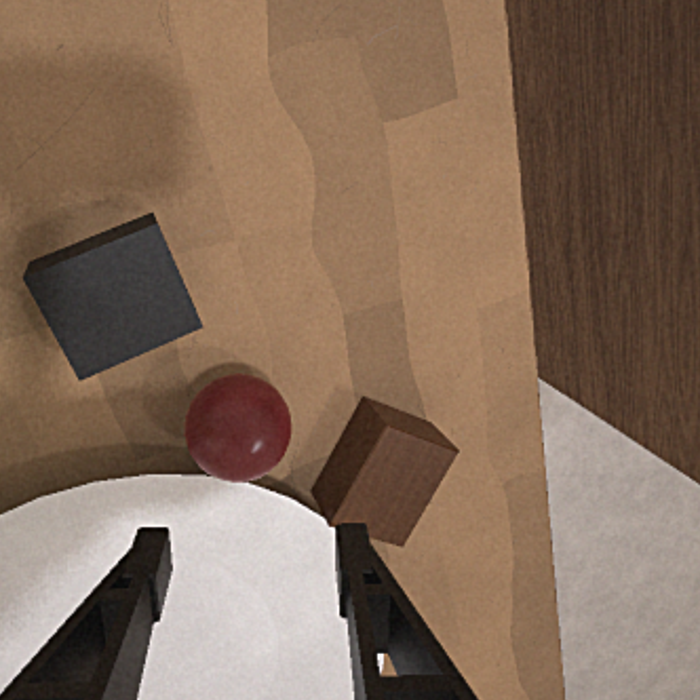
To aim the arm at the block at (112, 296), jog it 4.7 centimetres left and 3.5 centimetres up.
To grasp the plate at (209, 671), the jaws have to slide left.
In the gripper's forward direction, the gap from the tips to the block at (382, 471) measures 9.4 centimetres.
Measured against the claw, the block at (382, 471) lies right.
